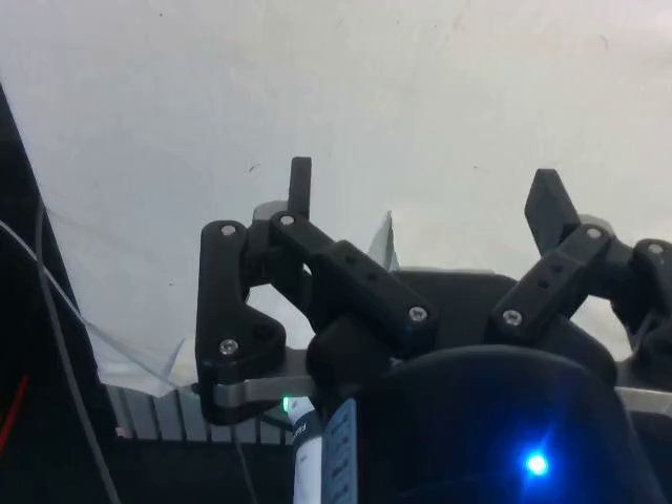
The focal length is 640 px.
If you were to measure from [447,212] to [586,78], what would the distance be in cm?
19.1

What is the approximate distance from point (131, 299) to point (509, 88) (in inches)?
20.30

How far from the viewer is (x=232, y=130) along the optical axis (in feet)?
2.05

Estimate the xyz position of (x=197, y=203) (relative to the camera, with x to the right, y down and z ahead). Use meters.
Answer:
(-0.152, -0.065, 0.691)

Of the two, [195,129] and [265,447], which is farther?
[265,447]

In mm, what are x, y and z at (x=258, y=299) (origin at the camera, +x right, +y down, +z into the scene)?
(-100, 46, 803)

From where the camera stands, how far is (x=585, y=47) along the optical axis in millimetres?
558

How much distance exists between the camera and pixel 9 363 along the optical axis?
3.576ft

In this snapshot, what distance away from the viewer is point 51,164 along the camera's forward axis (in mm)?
658

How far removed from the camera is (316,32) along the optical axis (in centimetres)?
55.2

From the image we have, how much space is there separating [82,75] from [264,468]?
0.74m

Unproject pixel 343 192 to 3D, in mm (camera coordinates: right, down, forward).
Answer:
(6, -75, 678)

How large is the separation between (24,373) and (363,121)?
823 millimetres

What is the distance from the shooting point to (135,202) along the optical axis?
0.69 meters

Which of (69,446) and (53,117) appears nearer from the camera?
(53,117)

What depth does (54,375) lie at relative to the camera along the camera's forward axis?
1.12 metres

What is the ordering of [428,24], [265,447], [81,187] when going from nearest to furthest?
[428,24]
[81,187]
[265,447]

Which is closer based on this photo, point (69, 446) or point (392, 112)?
point (392, 112)

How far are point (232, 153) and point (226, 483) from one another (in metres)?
0.67

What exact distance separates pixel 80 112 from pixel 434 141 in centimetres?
34.1

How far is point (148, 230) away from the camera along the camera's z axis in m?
0.72

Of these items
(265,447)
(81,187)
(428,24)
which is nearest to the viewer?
(428,24)

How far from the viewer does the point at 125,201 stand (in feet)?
2.27
